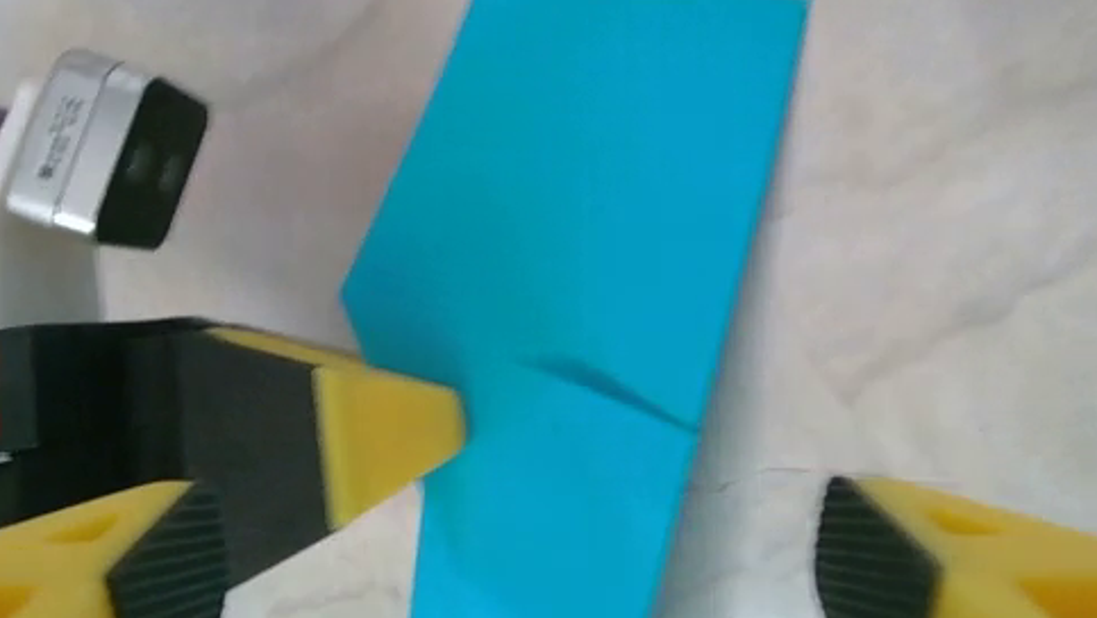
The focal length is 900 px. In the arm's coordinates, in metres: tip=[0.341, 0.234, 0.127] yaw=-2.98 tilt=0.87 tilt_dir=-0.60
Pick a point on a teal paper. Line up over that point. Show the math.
Teal paper: pixel (548, 266)
Going straight down, the gripper lands at: (892, 399)
Error right in the image ≈ -0.084 m
Error up in the image ≈ 0.029 m
Image right, in the arm's axes = (cos(yaw), sin(yaw)) = (cos(-2.98), sin(-2.98)) = (-0.987, -0.161)
Image up, in the arm's axes = (-sin(yaw), cos(yaw)) = (0.161, -0.987)
Move = error right × image right + error up × image up = -0.084 × (-0.987, -0.161) + 0.029 × (0.161, -0.987) = (0.088, -0.015) m
Goal = tip + move = (0.341, 0.234) + (0.088, -0.015) = (0.429, 0.219) m
Distance to move = √(0.088² + (-0.015)²) = 0.089 m
Already lined up (within 0.02 m)? 0.089 ≥ 0.02, so no
